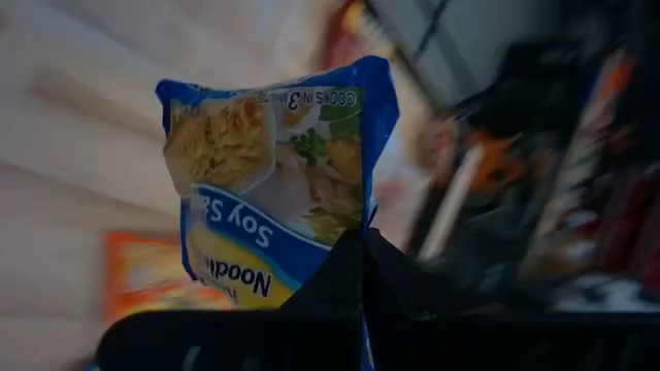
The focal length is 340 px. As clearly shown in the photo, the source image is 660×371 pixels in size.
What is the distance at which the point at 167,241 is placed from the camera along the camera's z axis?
1.278 ft

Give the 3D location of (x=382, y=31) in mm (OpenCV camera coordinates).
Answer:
(76, -240, 508)

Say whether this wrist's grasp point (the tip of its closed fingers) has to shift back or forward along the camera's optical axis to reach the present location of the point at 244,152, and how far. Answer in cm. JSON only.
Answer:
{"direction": "forward", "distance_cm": 2.6}

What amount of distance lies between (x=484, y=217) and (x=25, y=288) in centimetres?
303.8

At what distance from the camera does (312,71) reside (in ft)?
1.598

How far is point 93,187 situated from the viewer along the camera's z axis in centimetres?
34.0

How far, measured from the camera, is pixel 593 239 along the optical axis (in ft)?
9.527

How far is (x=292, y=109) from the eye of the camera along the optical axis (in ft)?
0.403

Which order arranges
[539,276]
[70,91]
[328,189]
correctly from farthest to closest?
[539,276]
[70,91]
[328,189]

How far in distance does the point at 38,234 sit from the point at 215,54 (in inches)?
10.16

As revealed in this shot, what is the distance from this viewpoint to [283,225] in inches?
5.03

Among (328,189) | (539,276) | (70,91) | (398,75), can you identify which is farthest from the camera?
(539,276)

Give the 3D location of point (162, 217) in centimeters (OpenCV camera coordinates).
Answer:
(-20.4, 3.5, 39.9)

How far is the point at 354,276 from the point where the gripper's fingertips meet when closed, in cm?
3.8

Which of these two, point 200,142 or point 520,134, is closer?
point 200,142

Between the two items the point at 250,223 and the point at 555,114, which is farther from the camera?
the point at 555,114

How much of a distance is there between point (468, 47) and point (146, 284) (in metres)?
2.741

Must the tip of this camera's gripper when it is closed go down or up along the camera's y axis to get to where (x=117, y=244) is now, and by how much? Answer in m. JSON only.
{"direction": "down", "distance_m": 0.043}

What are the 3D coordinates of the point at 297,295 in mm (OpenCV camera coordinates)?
(-7, 20, 63)

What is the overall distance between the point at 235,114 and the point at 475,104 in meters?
2.901

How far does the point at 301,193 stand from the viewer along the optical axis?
12.3cm

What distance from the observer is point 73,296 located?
359 mm

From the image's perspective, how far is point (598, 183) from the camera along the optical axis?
3119 millimetres

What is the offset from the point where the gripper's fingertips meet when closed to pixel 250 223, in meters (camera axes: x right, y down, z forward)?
(-0.043, -0.005, 0.025)

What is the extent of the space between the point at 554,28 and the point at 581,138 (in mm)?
1308

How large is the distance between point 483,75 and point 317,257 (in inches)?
123.70

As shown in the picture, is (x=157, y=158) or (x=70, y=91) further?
(x=157, y=158)
